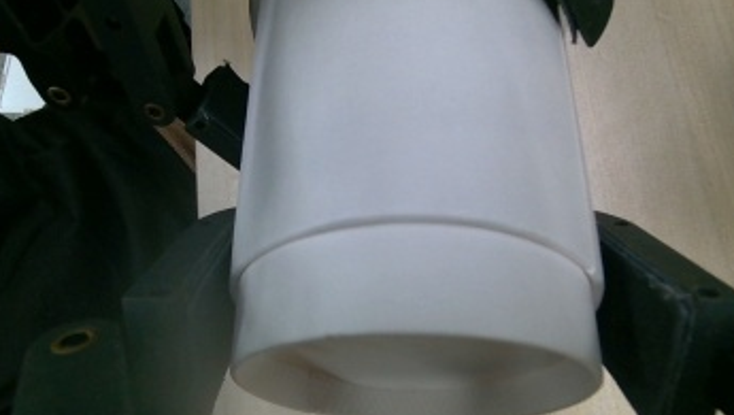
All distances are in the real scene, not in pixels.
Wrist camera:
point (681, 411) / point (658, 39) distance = 15 centimetres
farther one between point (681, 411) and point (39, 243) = Point (39, 243)
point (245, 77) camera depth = 20 centimetres
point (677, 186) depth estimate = 16 centimetres
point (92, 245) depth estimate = 25 centimetres
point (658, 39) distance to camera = 17 centimetres
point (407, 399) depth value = 9 centimetres
